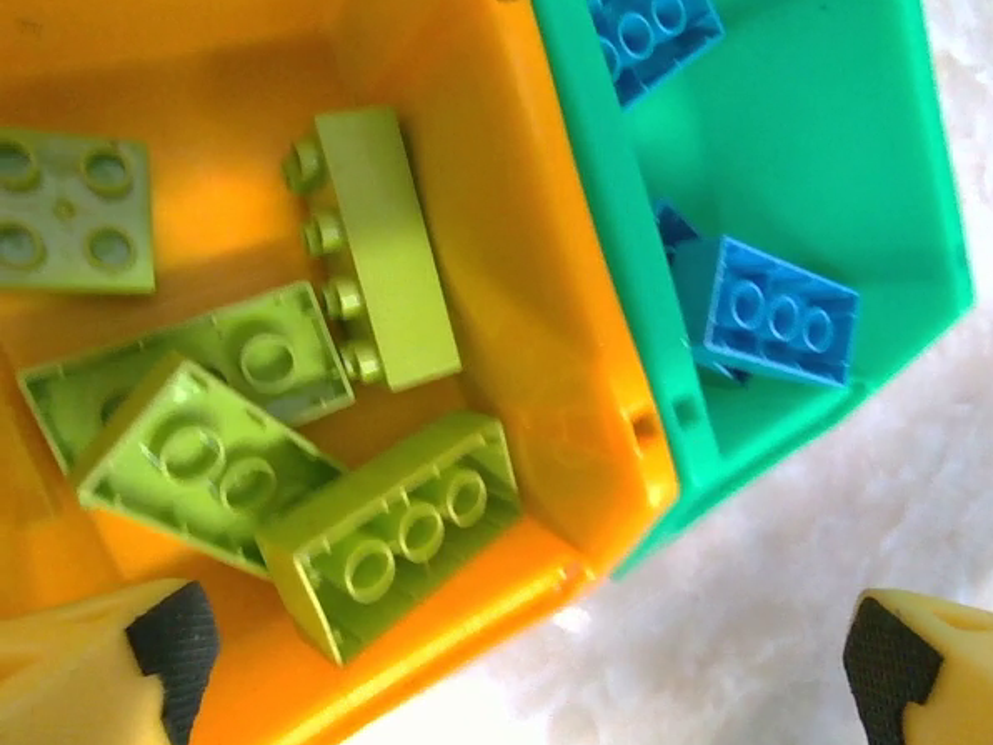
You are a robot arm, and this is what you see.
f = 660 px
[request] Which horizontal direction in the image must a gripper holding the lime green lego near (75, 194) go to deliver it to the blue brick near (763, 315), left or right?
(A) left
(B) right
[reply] (B)
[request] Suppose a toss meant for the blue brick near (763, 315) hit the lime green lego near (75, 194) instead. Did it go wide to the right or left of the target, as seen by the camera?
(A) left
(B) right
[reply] (A)
